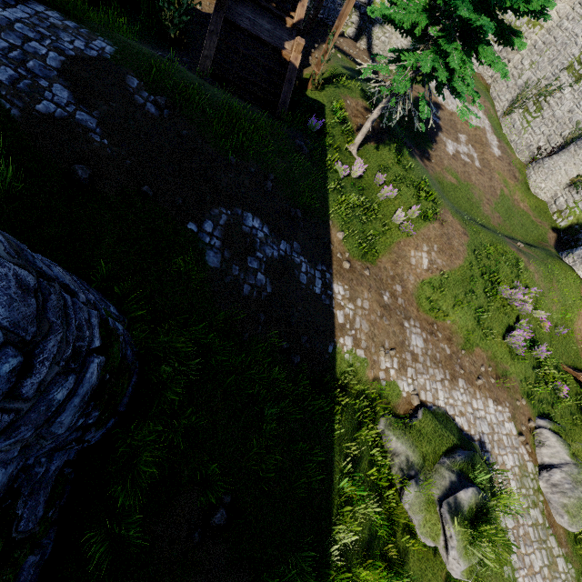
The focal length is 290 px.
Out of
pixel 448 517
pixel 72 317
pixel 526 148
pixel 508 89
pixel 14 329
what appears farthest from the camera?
pixel 508 89

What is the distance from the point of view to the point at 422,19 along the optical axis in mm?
9562

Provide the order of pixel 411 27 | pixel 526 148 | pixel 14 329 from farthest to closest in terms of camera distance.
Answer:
pixel 526 148 > pixel 411 27 > pixel 14 329

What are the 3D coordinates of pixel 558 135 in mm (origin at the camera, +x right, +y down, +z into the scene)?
(22174, -12913, 24094)

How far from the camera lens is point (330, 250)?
410 inches

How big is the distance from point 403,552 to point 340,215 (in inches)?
405

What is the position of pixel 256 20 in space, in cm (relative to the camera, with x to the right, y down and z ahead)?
(-135, -1075, 1156)

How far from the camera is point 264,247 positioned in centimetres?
809

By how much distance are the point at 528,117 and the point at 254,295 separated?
34.0 metres

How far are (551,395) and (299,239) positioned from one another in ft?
46.5

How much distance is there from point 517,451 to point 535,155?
26.3 metres

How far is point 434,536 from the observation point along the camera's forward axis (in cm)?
759

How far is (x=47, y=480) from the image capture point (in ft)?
12.1

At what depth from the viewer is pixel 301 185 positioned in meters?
9.86

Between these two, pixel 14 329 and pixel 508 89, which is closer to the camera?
pixel 14 329

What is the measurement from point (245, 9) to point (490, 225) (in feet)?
57.3

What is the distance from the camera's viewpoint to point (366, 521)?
23.0ft

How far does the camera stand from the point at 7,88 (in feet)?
16.6

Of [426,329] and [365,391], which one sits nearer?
[365,391]

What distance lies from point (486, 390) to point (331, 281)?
8.12 m

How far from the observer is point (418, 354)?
35.6 ft

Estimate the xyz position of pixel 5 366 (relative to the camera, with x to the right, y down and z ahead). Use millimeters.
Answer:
(-2099, 552, 2143)

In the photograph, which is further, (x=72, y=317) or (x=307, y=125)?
(x=307, y=125)
